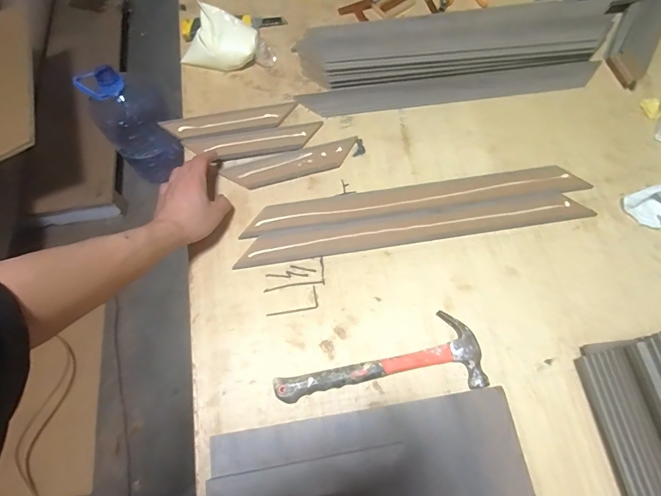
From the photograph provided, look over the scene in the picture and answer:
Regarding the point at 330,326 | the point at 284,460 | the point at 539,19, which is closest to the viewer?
the point at 284,460

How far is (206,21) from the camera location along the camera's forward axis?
27.03 inches

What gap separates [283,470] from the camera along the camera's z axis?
47.6 centimetres

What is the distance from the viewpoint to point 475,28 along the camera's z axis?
68.5cm

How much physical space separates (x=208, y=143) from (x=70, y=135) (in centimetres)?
107.5

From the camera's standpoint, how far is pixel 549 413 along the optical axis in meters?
0.503

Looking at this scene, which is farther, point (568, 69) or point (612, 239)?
point (568, 69)

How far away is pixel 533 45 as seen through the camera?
2.244ft

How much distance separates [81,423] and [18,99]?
1.149 metres

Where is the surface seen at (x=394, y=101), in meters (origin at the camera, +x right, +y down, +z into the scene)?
(0.107, -0.244, 0.670)

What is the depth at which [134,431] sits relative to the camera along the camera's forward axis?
126.9 cm

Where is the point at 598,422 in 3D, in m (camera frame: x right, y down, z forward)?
(0.330, 0.215, 0.495)

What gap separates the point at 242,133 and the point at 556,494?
0.657m

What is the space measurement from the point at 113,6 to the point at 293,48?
151.8 centimetres

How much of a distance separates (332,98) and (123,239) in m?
0.413

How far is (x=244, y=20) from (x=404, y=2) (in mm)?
302

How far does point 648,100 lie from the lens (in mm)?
678

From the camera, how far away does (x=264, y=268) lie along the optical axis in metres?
0.577

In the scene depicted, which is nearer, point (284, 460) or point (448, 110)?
point (284, 460)

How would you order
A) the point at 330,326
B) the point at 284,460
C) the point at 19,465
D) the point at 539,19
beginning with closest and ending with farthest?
1. the point at 284,460
2. the point at 330,326
3. the point at 539,19
4. the point at 19,465

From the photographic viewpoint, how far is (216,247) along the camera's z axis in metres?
0.588

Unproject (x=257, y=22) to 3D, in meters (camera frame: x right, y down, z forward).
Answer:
(-0.136, -0.422, 0.750)

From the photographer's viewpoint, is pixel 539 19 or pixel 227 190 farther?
pixel 539 19
